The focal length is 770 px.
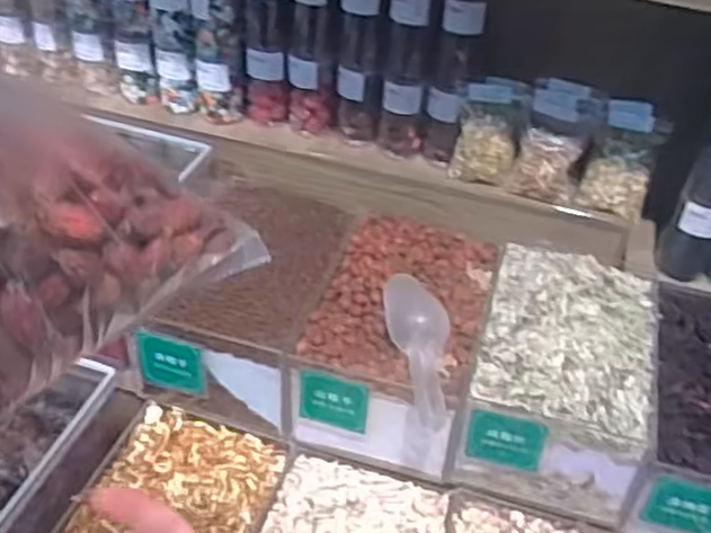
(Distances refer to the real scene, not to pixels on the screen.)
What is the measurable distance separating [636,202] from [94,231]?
0.848 m

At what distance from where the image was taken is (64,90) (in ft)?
3.848

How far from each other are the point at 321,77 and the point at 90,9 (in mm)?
340

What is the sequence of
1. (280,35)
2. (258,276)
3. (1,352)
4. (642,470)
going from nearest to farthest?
1. (1,352)
2. (642,470)
3. (258,276)
4. (280,35)

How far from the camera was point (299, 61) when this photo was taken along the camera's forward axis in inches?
41.85

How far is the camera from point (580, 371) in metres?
0.799

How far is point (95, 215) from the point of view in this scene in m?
0.269

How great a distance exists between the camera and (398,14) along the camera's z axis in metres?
0.973

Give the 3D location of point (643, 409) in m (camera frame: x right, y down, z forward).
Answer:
(0.304, 0.151, 0.800)

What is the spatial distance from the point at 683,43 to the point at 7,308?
927 mm

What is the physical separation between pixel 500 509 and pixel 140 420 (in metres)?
0.446

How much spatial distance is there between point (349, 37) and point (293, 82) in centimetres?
10.9

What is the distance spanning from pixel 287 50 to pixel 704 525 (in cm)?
79.0

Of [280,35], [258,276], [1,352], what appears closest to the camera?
[1,352]

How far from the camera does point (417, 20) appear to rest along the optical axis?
0.977 m

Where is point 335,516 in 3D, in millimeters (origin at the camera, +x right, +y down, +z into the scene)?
(-21, 268, 828)

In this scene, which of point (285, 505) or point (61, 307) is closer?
point (61, 307)

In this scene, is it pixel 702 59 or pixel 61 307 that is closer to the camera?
pixel 61 307

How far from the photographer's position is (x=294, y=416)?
903 millimetres

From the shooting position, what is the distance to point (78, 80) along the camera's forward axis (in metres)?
1.168

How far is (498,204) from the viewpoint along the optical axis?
104.7cm

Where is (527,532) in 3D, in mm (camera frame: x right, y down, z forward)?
(185, 285, 819)

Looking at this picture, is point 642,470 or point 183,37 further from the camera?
point 183,37
